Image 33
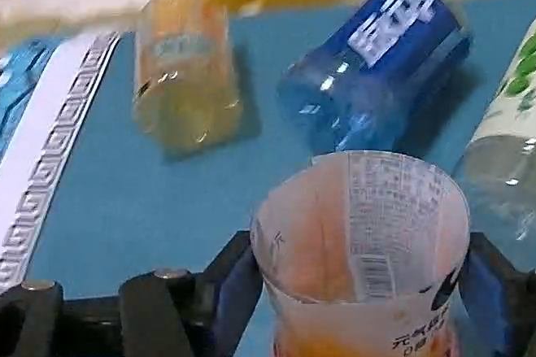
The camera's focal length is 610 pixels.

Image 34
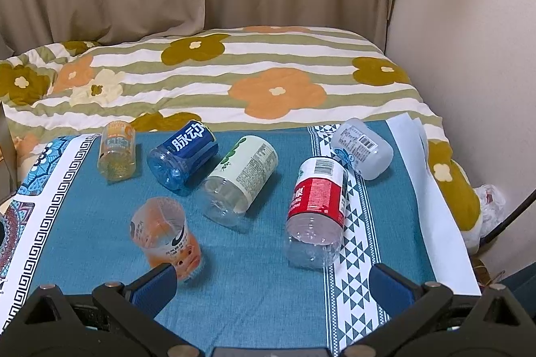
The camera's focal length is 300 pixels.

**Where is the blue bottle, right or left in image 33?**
Right.

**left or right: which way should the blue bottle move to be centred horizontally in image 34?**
Right.

